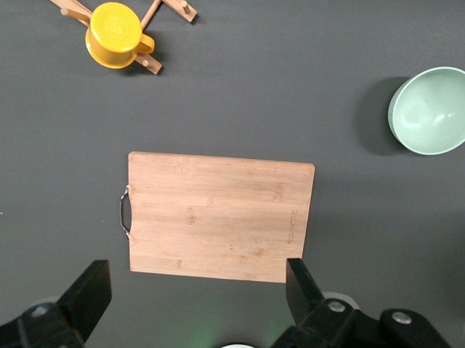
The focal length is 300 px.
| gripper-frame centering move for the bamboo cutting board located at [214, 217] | 0.1 in right and 2.8 in down. |
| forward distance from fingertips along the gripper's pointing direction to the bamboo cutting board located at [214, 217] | 15.5 in. |
